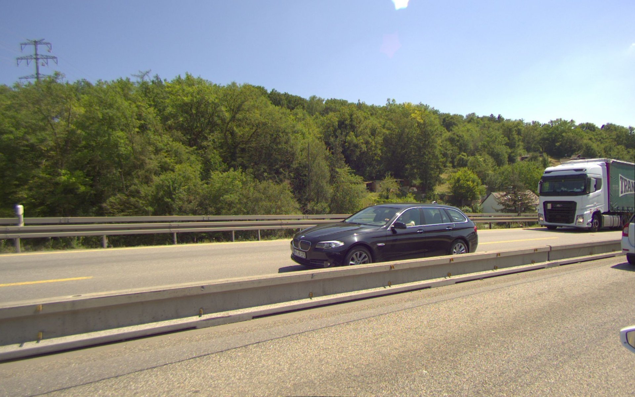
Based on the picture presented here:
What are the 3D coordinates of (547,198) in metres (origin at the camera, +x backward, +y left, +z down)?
(-20.01, -14.01, -0.18)

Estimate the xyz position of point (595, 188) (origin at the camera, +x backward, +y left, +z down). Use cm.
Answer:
(-1877, -1589, -67)

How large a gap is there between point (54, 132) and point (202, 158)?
870 inches

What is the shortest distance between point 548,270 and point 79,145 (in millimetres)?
63903

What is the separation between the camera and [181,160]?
4539cm

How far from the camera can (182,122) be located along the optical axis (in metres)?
57.7

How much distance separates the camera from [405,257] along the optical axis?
562cm

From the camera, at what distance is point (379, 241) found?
22.0 ft

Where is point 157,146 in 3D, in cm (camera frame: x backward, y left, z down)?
(-4890, 2436, -786)

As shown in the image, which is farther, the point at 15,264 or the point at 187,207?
the point at 187,207

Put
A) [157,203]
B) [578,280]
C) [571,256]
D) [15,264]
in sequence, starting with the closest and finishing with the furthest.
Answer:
[578,280] < [15,264] < [571,256] < [157,203]

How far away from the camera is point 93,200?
54931 mm

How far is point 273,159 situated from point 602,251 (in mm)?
52553

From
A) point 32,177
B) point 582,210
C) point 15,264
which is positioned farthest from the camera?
point 32,177

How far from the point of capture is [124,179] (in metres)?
47.4

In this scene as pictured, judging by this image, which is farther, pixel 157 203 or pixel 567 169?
pixel 157 203

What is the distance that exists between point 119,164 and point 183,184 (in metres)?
12.0

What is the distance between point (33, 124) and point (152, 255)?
5685 cm

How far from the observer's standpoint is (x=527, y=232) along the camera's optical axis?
15891mm

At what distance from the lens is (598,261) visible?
8.50 m

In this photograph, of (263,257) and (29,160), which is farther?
(29,160)

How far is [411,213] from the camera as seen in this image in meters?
8.75

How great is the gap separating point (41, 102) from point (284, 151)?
38.9 metres
